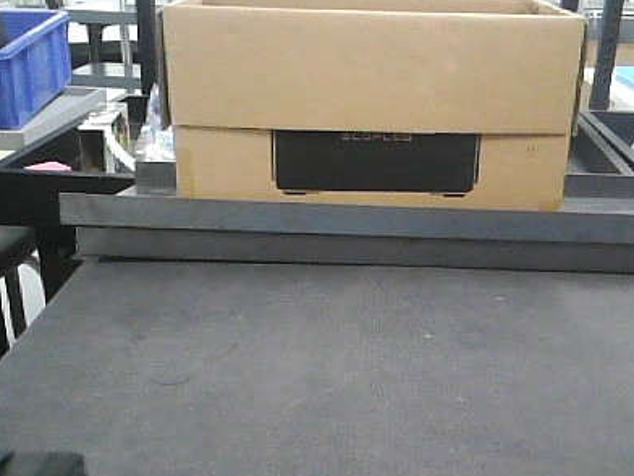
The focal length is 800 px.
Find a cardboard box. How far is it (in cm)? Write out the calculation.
Position in the image: (392, 99)
Edges: (171, 91), (577, 104)
Size in the image = √((577 − 171)² + (104 − 91)²) = 406 px
Real size ≈ 44.1 cm
Distance = focal length × real size ÷ size in the image = 800 × 44.1 ÷ 406 = 86.9 cm
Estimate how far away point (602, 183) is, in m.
1.089
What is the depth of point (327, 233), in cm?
90.3
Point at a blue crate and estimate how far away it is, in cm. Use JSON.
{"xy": [7, 83], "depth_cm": 136.2}
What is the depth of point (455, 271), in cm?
91.9
